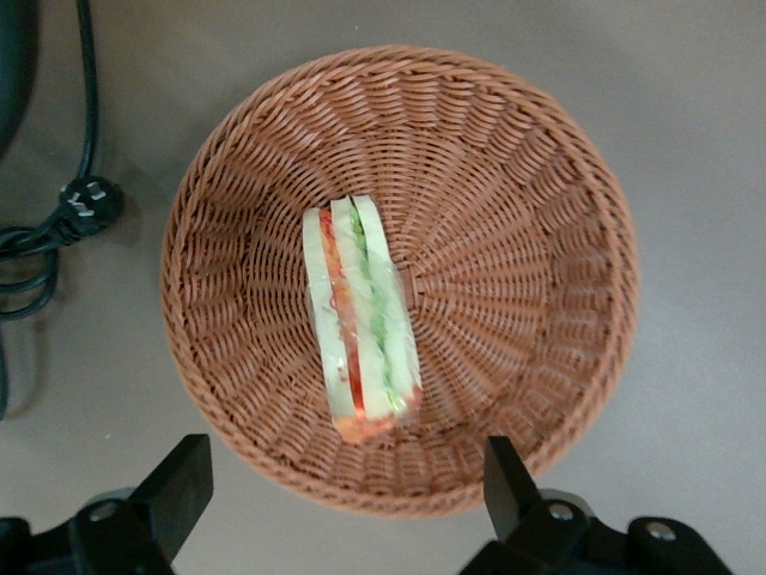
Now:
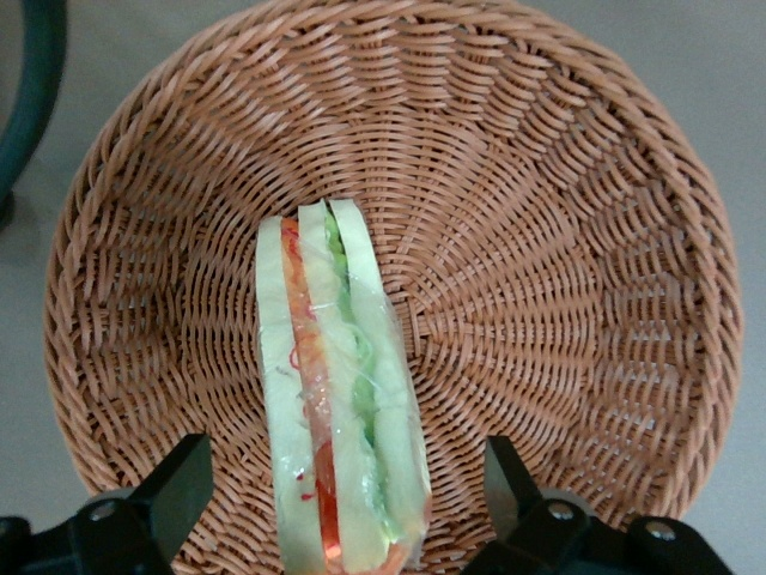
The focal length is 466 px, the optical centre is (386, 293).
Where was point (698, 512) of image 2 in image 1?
[626, 423]
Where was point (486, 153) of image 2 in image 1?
[465, 159]
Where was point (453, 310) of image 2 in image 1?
[441, 274]
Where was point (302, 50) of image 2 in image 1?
[332, 93]
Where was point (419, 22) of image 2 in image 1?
[413, 73]
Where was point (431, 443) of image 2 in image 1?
[427, 370]
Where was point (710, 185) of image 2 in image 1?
[614, 184]
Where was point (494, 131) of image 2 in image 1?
[471, 143]
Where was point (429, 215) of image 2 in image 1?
[423, 205]
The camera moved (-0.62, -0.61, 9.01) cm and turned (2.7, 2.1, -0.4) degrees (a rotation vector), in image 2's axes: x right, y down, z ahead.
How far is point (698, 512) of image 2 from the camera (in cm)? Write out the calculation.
Match in image 1: (626, 423)
Lens distortion: small
Corrected for the turn = (626, 423) rotated by (-2.7, -2.1, 0.4) degrees = (607, 446)
Shift in x = 607 - 698 = -91 px
Pixels from centre = 607 - 386 = 221 px
Depth = (focal length × move right - pixels from centre × move ahead) / shift = (466 × (-0.62) - 221 × 9.01) / (-91) = (-288.92 - 1991.21) / (-91) = -2280.13 / (-91) = 25.1 cm
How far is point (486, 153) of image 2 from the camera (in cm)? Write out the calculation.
Match in image 1: (465, 159)
Lens distortion: small
Corrected for the turn = (465, 159) rotated by (-2.7, -2.1, 0.4) degrees = (448, 184)
Shift in x = 448 - 486 = -38 px
Pixels from centre = 448 - 386 = 62 px
Depth = (focal length × move right - pixels from centre × move ahead) / shift = (466 × (-0.62) - 62 × 9.01) / (-38) = (-288.92 - 558.62) / (-38) = -847.54 / (-38) = 22.3 cm
